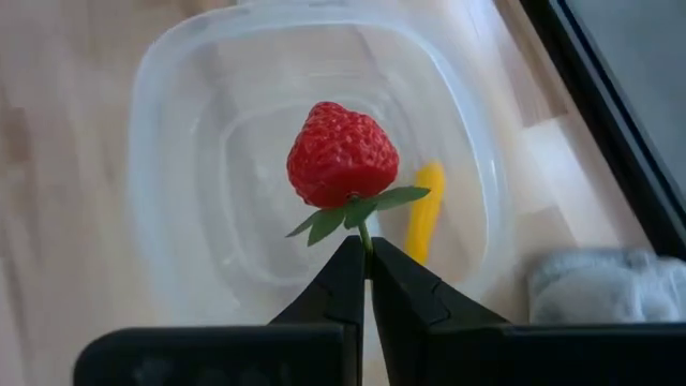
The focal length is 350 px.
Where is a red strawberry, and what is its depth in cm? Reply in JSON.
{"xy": [341, 156], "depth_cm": 11.1}
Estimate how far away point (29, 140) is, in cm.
18.6
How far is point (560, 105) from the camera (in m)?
0.25
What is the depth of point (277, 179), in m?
0.20
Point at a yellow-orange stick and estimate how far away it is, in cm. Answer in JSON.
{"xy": [426, 220], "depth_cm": 20.2}
